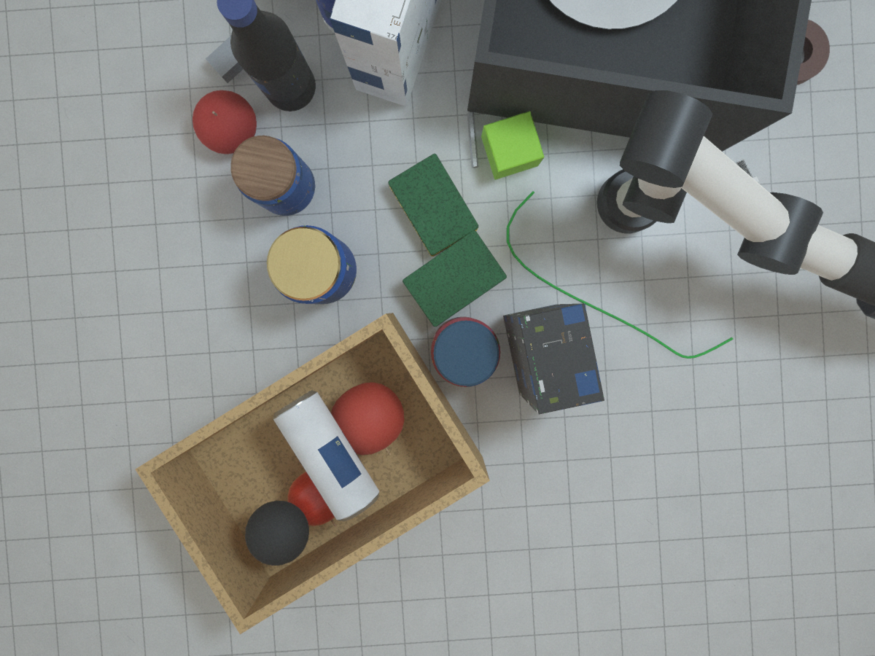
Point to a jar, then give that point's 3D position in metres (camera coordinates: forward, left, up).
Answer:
(465, 351), at (0.747, -0.029, -0.024)

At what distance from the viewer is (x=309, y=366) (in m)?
0.733

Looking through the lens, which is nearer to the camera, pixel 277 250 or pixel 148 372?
pixel 277 250

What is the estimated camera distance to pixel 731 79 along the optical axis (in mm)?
817

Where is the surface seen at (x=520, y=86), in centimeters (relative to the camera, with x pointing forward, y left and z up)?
(72.5, -8.3, 24.2)

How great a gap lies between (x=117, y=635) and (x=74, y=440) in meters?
0.238

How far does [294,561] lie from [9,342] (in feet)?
1.387

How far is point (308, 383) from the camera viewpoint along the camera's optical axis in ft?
2.792

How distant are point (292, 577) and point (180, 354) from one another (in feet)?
0.945

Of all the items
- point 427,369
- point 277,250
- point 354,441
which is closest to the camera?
point 277,250

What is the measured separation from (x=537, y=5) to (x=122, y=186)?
20.73 inches

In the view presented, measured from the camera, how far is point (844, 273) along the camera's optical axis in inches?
26.61

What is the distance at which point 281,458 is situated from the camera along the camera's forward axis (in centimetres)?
85.3

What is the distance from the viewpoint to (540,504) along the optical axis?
0.858 metres

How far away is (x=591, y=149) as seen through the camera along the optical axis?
0.846 metres

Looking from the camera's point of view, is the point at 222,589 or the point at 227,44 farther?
the point at 227,44

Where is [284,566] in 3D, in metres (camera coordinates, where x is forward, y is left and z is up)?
(0.857, 0.181, -0.282)

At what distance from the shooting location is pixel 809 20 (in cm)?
82.3
